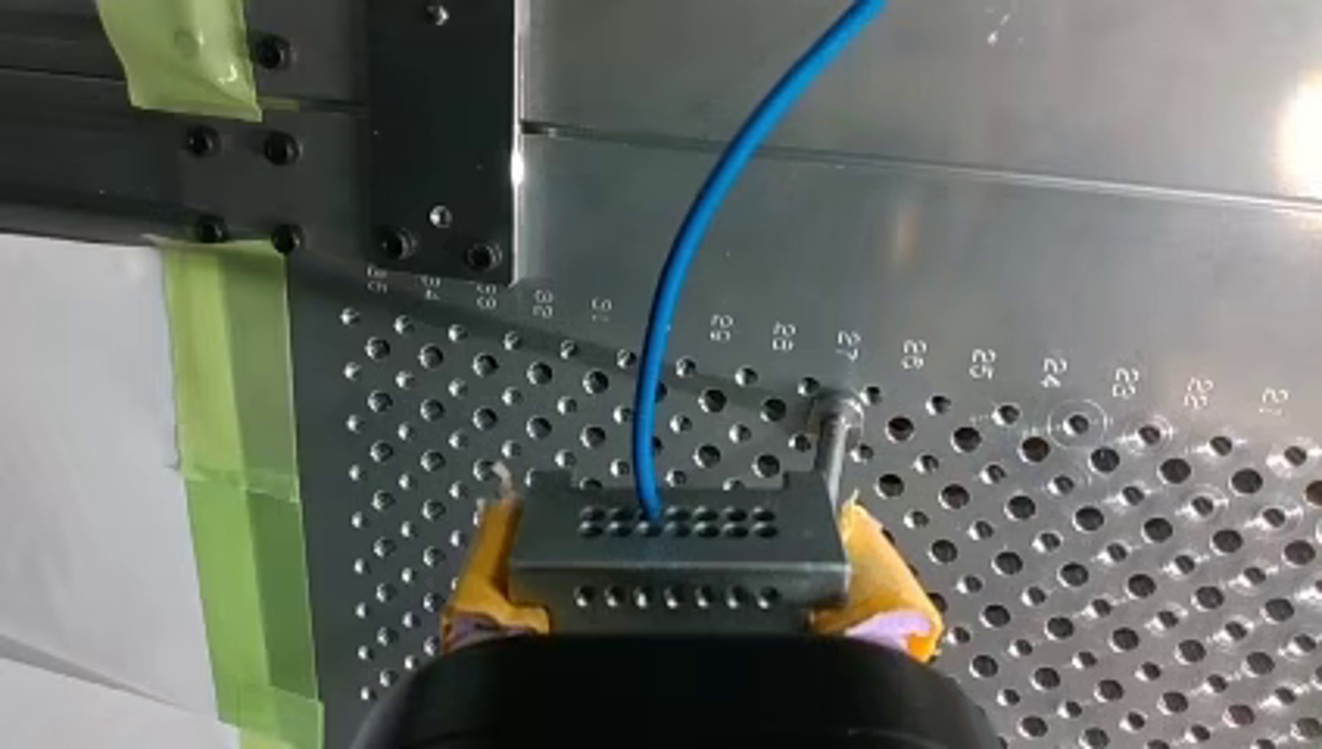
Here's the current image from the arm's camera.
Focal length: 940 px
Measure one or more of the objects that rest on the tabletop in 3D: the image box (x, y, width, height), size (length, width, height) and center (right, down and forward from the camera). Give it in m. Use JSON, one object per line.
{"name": "metal pin", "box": [811, 393, 53, 119], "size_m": [0.018, 0.012, 0.047], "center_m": [0.053, 0.020, 0.277]}

